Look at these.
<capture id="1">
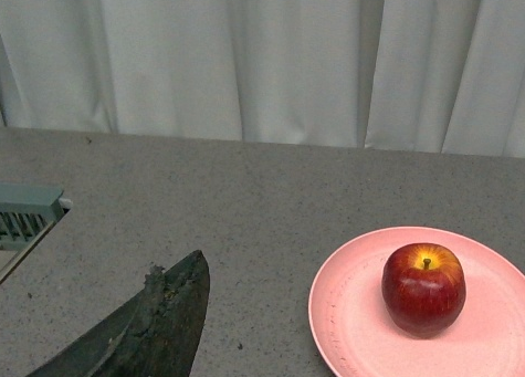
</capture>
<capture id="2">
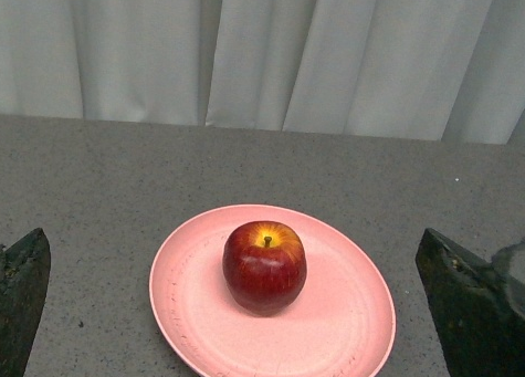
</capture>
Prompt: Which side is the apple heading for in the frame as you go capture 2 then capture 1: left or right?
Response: Right.

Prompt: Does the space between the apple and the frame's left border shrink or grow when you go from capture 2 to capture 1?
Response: Grow.

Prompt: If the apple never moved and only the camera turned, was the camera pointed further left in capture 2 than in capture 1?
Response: No.

